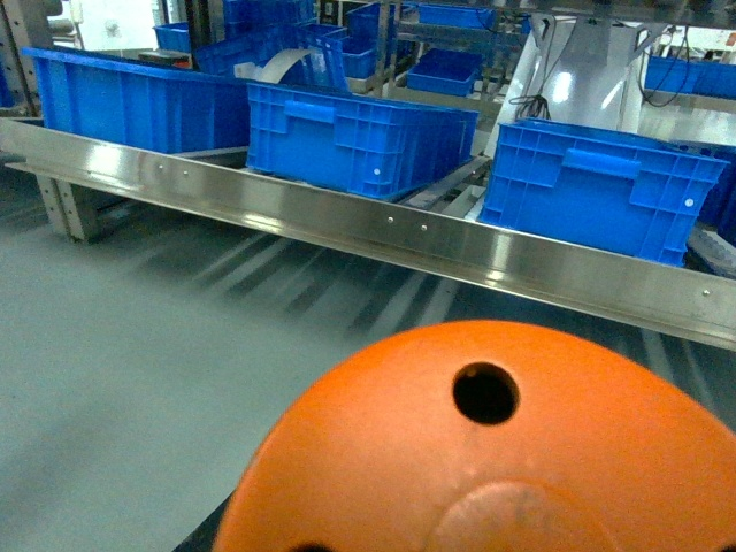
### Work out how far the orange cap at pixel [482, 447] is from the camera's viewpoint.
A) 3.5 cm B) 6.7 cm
B

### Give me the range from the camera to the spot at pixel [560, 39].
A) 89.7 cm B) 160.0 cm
B

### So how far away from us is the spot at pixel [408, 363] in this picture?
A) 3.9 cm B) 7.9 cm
B

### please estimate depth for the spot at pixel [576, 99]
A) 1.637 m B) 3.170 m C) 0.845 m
A

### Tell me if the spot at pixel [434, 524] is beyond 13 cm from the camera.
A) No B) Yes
A

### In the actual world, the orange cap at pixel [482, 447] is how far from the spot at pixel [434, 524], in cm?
1.3 cm

